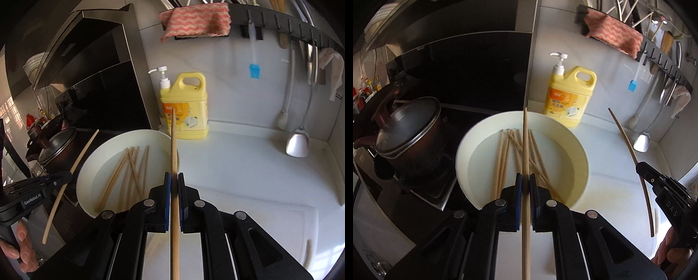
what depth is the counter @ (607,159) at
Answer: It's roughly 37.8 centimeters from the lens.
What's the camera's distance to the white bowl @ (581,151)?
Answer: The white bowl @ (581,151) sits about 29.6 centimeters away.
Can you tell me whether the spot at (485,213) or the spot at (613,46) is closer to the camera?
Answer: The spot at (485,213).
Depth to the spot at (499,166), please.
Answer: 30.0 centimeters or so.
How far does the spot at (454,218) lie from the point of view of this shot?
Answer: Depth: 6.0 centimeters.
is the spot at (519,134) closer than 20 centimeters to the camera
Return a boolean.
Answer: False
distance camera the spot at (472,61)
Answer: It's roughly 33.7 centimeters from the lens.
Tell me the distance from the viewpoint to the spot at (533,221).
Answer: Maybe 7.1 centimeters.
